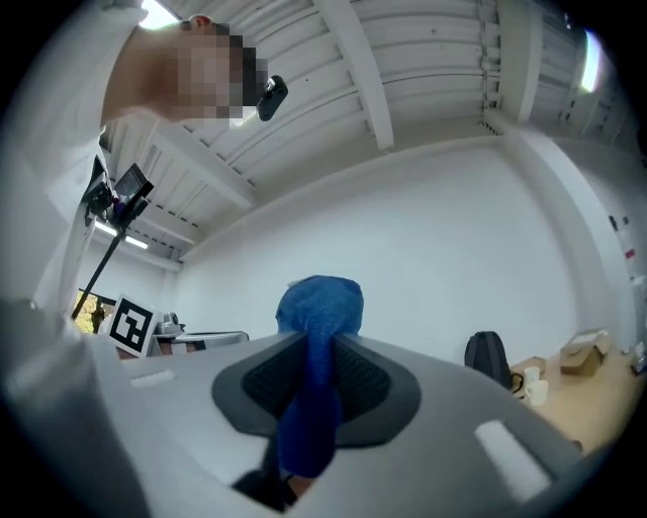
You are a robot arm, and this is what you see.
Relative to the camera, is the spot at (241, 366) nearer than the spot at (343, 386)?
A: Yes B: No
A
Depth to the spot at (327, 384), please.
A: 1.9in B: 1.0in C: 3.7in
C
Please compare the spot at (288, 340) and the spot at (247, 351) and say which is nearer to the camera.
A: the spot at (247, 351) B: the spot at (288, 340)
A
